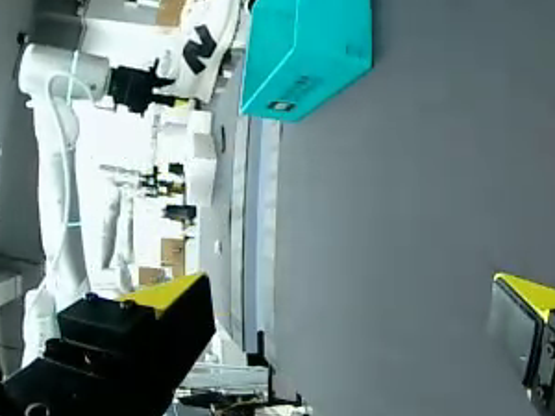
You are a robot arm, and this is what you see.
> I want the one farther from the camera, the point at (441,228) or the point at (226,385).
The point at (226,385).
> Estimate the real-world distance between the point at (352,104) and the point at (226,385).
214.1 cm.
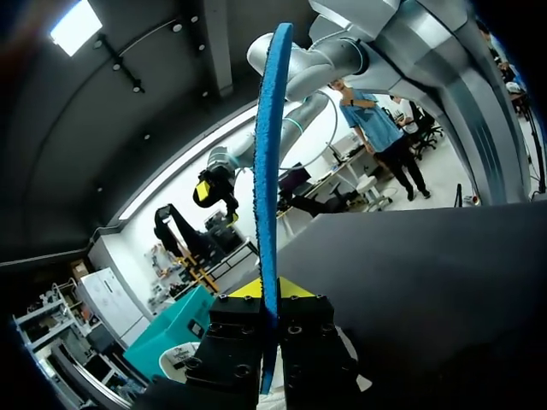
> I want the one farther from the camera, the point at (176,174) or the point at (274,179).
The point at (176,174).
> Estimate the real-world distance between the point at (176,174) and the point at (266,209).
357.7 cm.
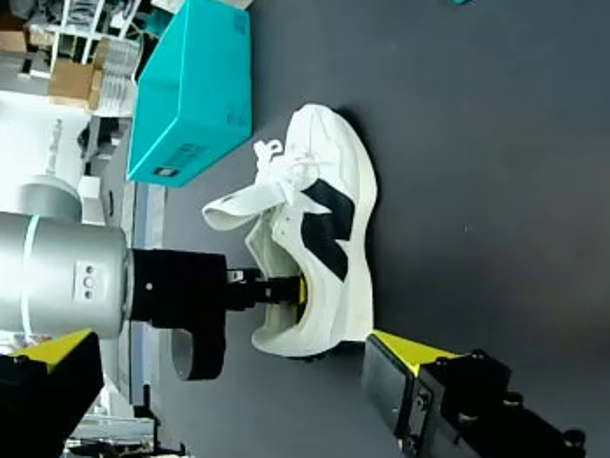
> I want the one farther from the camera, the point at (79,95) or the point at (18,271).
The point at (79,95).
> Estimate the real-world distance between the point at (168,341) and the point at (79,95).
241.1 cm.
